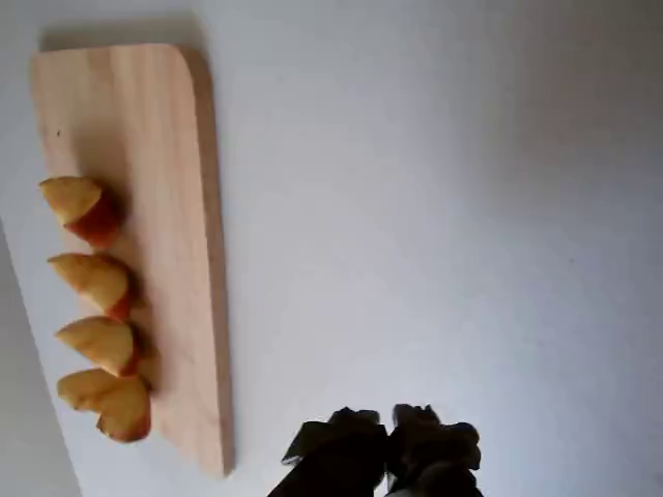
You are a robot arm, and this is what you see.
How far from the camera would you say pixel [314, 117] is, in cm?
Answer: 12.3 centimeters.
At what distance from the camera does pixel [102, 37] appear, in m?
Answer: 0.172 meters.
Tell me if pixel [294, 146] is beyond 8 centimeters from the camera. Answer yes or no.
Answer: Yes.
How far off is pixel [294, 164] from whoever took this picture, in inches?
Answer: 5.3 inches.
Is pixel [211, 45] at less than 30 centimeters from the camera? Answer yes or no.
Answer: Yes.
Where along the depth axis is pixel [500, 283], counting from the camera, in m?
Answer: 0.107 meters.
